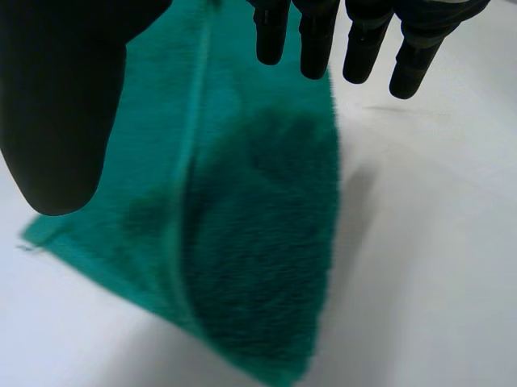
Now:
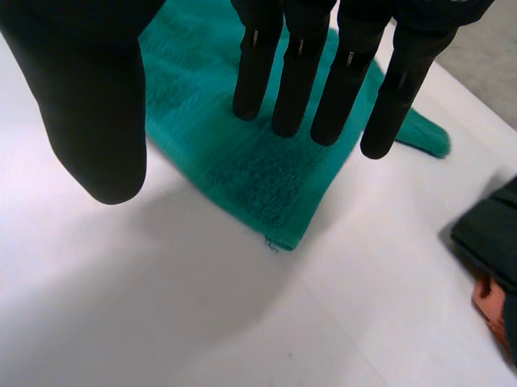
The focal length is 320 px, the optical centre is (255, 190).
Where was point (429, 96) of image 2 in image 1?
[492, 24]
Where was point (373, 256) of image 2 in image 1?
out of view
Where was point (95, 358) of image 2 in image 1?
[426, 277]
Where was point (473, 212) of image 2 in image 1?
out of view
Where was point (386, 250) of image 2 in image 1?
out of view
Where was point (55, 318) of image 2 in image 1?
[389, 261]
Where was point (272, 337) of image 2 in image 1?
[513, 239]
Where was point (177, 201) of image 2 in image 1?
[398, 171]
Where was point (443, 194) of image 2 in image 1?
out of view
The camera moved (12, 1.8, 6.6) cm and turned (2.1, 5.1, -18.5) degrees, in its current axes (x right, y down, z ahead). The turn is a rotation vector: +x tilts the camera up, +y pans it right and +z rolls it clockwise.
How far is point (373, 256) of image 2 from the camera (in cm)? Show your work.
Same point in image 1: out of view, so can't triangulate
Estimated depth ≈ 20.0 cm
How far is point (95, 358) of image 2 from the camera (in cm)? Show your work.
Same point in image 1: (426, 277)
Lens distortion: small
Corrected for the turn = (426, 277) rotated by (-2.1, -5.1, 18.5) degrees = (357, 330)
Disparity in x = 357 − 95 = 262 px
Pixels from centre = 357 − 255 = 102 px
Depth = (focal length × move right − pixels from centre × move ahead) ÷ disparity = (320 × 12 − 102 × 6.6) ÷ 262 = (3840 − 673.2) ÷ 262 = 3166.8 ÷ 262 = 12.1 cm
